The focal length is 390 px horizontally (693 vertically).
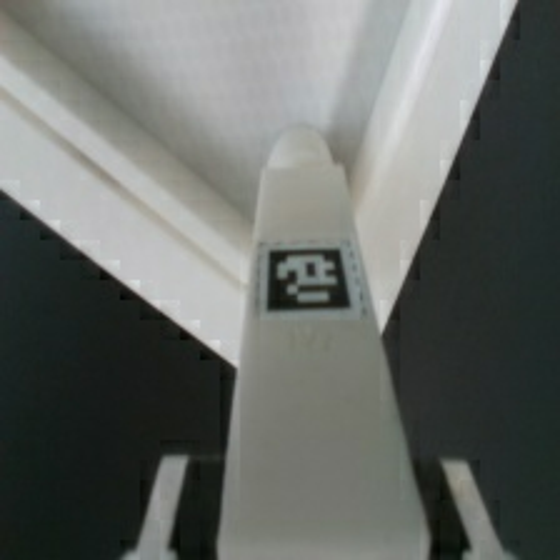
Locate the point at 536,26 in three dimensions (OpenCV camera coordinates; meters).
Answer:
(0.110, -0.061, 0.172)

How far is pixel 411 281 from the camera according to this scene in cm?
20.1

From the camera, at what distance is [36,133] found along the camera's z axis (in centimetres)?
15.4

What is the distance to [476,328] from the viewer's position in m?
0.21

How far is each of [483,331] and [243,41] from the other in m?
0.15

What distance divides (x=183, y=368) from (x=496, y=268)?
0.537 ft

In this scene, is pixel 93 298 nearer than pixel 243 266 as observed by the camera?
No

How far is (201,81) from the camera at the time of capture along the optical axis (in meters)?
0.17

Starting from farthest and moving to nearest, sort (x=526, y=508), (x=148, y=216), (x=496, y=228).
(x=526, y=508), (x=496, y=228), (x=148, y=216)

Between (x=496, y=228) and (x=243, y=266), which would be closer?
(x=243, y=266)

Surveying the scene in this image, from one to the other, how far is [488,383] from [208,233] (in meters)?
0.16

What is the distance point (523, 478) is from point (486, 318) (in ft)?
0.23

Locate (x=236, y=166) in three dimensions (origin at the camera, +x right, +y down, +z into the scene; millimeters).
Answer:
(-22, -29, 184)

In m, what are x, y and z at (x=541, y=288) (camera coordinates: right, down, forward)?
(0.132, 0.004, 0.203)

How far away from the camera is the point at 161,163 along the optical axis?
17.2 cm

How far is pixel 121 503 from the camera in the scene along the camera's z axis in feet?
0.77

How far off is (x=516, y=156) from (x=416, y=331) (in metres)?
0.07

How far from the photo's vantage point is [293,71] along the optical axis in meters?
0.17

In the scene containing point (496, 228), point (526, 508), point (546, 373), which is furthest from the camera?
point (526, 508)

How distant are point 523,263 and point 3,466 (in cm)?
29.0

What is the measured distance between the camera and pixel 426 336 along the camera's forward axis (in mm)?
208

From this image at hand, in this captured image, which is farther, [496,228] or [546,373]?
[546,373]

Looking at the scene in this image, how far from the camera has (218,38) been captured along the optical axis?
171mm
